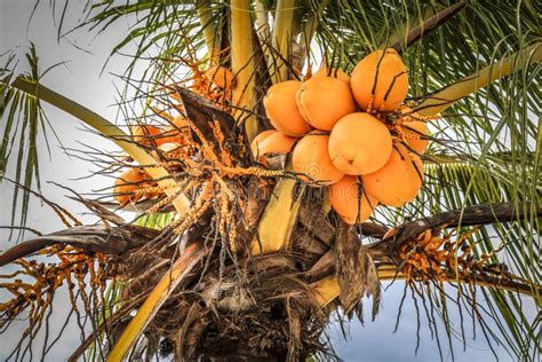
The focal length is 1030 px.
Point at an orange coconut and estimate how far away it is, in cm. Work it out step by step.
Pixel: (396, 179)
Edges: (376, 198), (417, 157)
Span in the image = √((417 - 376)² + (198 - 157)²) = 58 px
Real span ≈ 14.1 cm
Distance = focal length · real span / span in the image = 1030 · 14.1 / 58 = 250.4 cm
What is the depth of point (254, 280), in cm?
278.2
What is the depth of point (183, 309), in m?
2.84
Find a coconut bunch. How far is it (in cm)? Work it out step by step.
Pixel: (350, 135)
Edges: (270, 89), (421, 174)
Span in the image = √((421 - 270)² + (174 - 89)²) = 173 px
Real span ≈ 41.7 cm
Distance = focal length · real span / span in the image = 1030 · 41.7 / 173 = 248.3 cm
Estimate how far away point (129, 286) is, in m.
2.89
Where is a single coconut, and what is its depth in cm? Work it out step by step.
Pixel: (359, 144)
Edges: (329, 152), (390, 135)
Span in the image = √((390 - 329)² + (152 - 135)²) = 63 px
Real span ≈ 14.7 cm
Distance = focal length · real span / span in the image = 1030 · 14.7 / 63 = 240.3 cm
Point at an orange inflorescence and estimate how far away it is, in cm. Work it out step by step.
Pixel: (445, 257)
Edges: (399, 254), (501, 265)
Span in the image = √((501 - 399)² + (265 - 254)²) = 103 px
Real span ≈ 29.1 cm
Distance = focal length · real span / span in the image = 1030 · 29.1 / 103 = 291.0 cm
